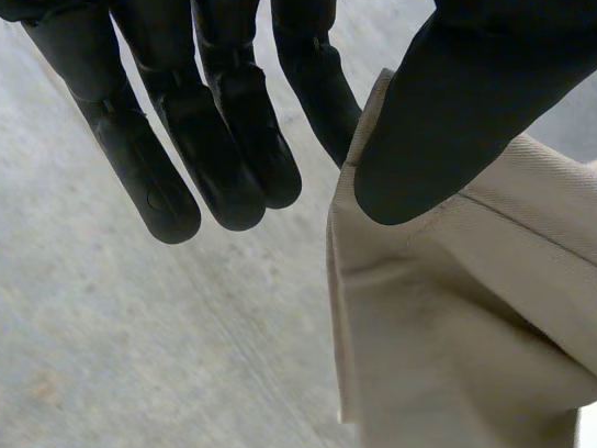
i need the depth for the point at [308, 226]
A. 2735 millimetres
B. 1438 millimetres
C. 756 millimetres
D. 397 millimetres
C
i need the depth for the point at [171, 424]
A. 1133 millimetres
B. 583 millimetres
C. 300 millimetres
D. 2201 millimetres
B
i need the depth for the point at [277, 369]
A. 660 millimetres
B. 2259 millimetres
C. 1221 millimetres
A
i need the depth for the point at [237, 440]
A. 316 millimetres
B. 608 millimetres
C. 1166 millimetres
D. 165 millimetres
B
